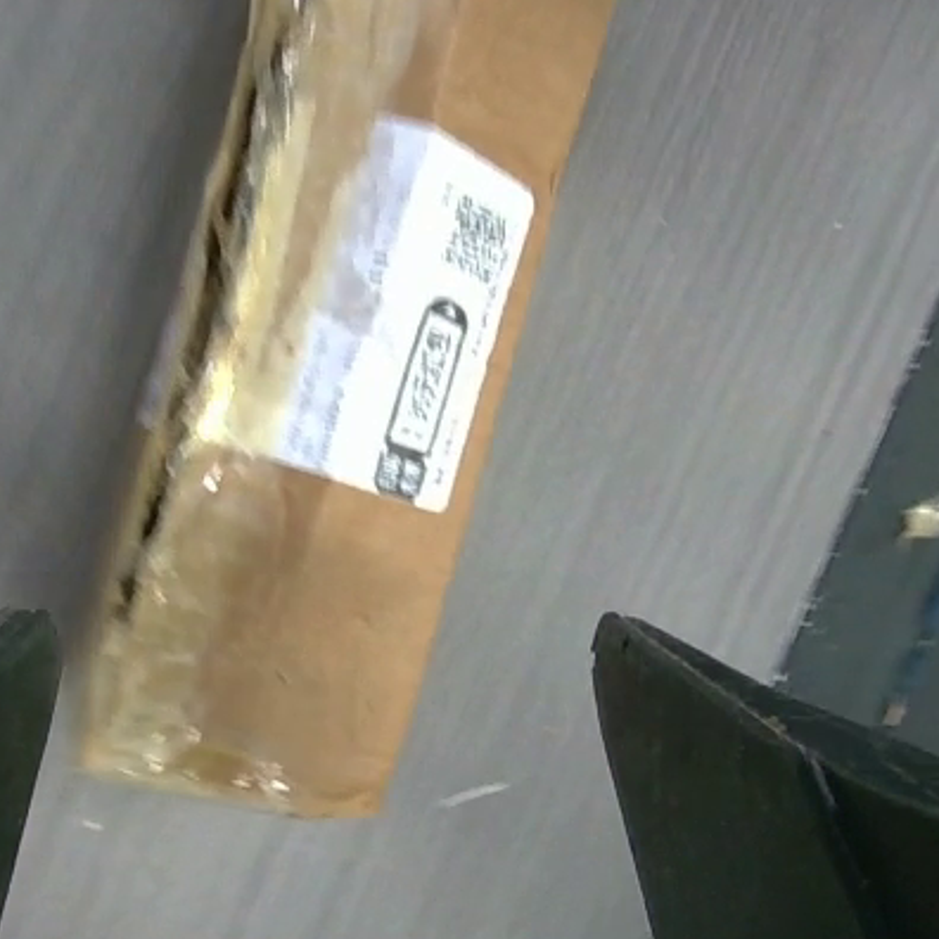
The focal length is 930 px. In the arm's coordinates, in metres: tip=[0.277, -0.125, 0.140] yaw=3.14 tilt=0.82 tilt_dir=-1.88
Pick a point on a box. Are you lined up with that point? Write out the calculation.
Box: pixel (413, 81)
Where the gripper would land if lowered vertically: (251, 580)
Gap right in the image ≈ 0.035 m
Gap up in the image ≈ 0.104 m
Image right, in the arm's axes = (cos(yaw), sin(yaw)) = (cos(3.14), sin(3.14)) = (-1.000, 0.002)
Image up, in the arm's axes = (-sin(yaw), cos(yaw)) = (-0.002, -1.000)
Move = gap right · image right + gap up · image up = 0.035 · (-1.000, 0.002) + 0.104 · (-0.002, -1.000) = (-0.035, -0.104) m
New position = tip + move = (0.277, -0.125) + (-0.035, -0.104) = (0.242, -0.229) m
Distance to move = √((-0.035)² + (-0.104)²) = 0.110 m
Lined up (within 0.02 m)? 0.110 ≥ 0.02, so no
